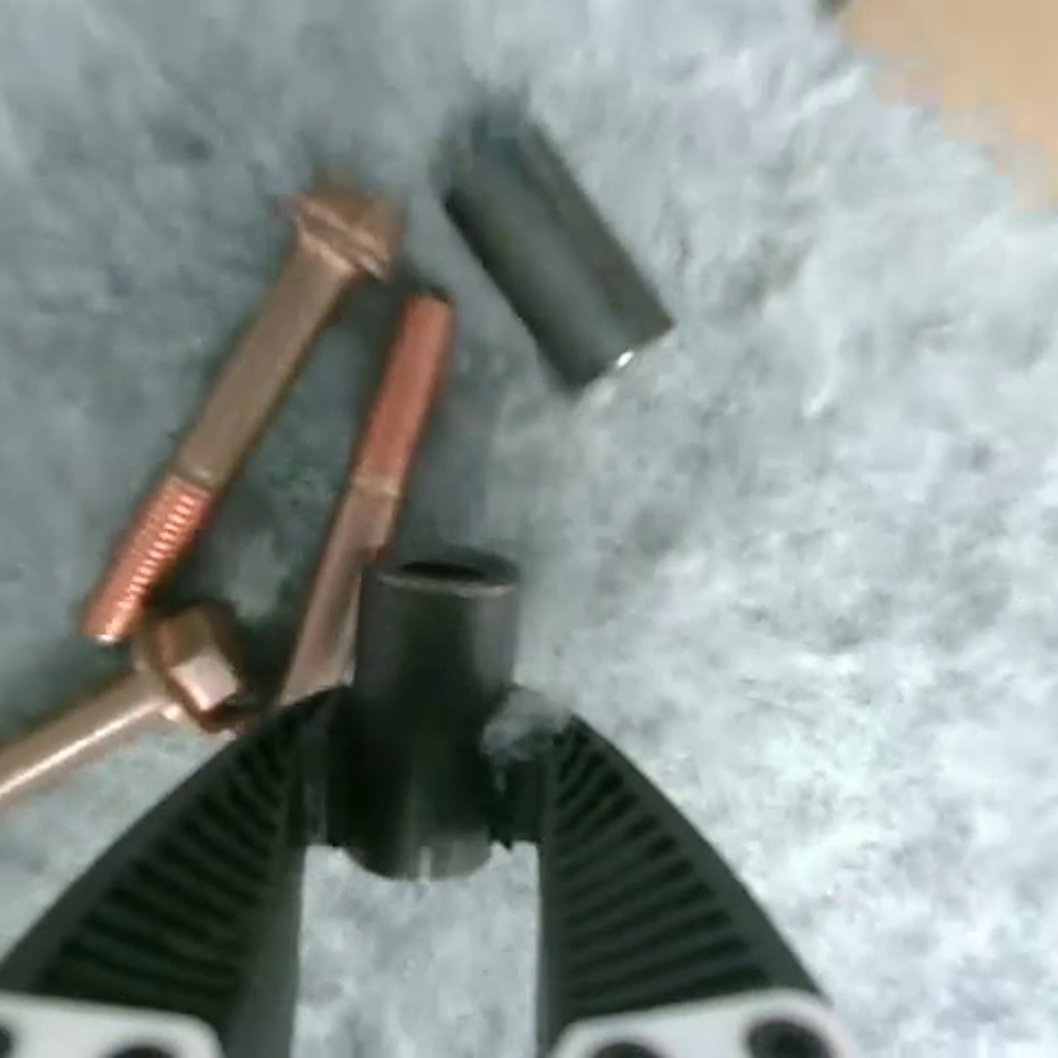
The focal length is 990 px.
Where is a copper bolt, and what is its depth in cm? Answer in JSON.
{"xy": [347, 230], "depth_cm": 14.2}
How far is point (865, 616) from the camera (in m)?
0.15
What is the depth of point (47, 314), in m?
0.15
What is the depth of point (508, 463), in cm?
15.3
